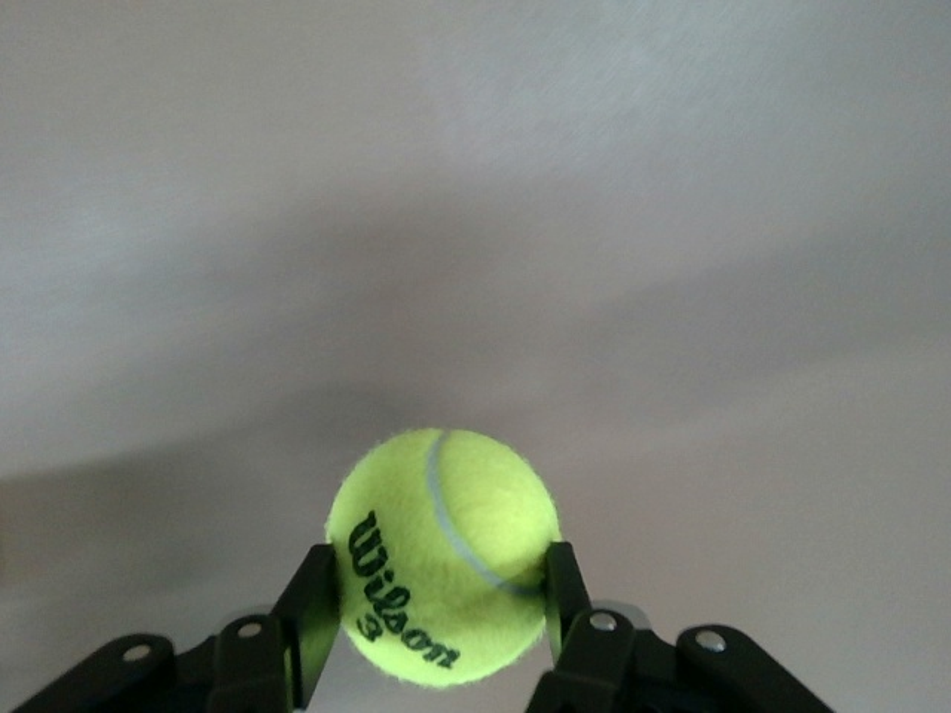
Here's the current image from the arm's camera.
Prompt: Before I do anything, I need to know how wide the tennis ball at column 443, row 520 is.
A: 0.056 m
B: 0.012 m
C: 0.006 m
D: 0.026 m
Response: A: 0.056 m

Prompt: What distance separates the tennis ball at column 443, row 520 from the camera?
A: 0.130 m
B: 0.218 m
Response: A: 0.130 m

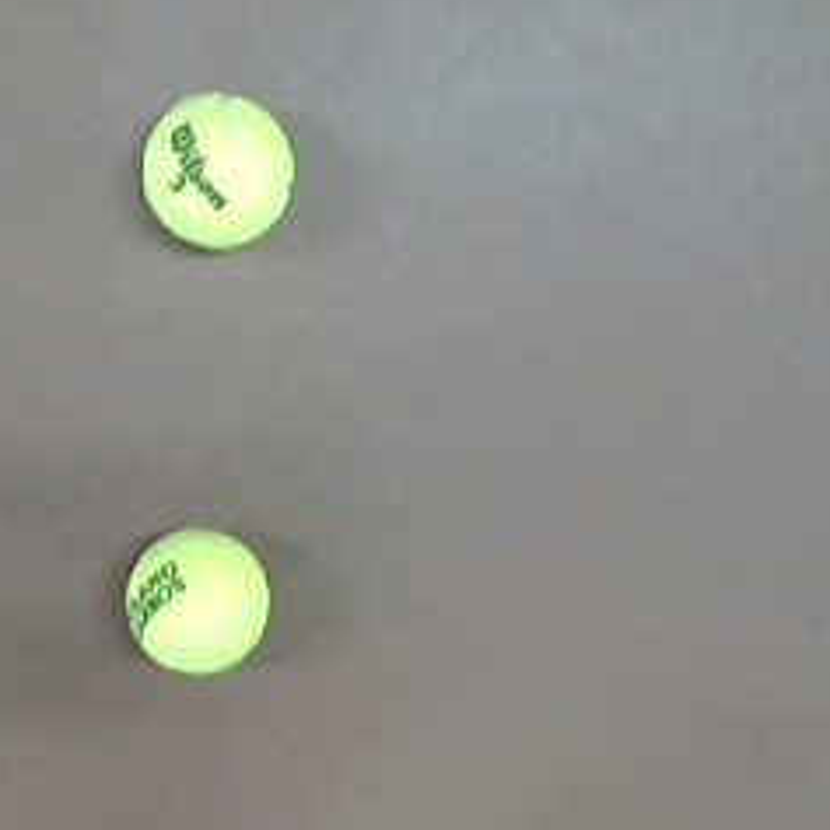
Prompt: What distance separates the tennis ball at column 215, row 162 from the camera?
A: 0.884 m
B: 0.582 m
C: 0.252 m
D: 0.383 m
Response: B: 0.582 m

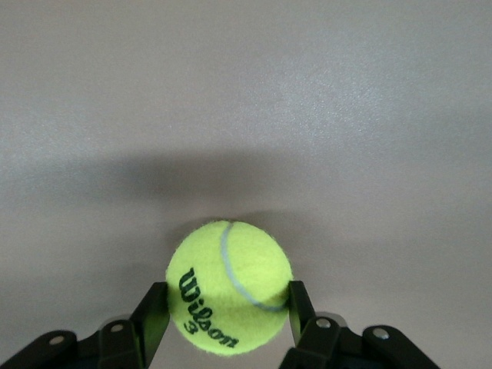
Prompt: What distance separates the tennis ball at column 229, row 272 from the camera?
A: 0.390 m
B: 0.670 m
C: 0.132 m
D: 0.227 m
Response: C: 0.132 m

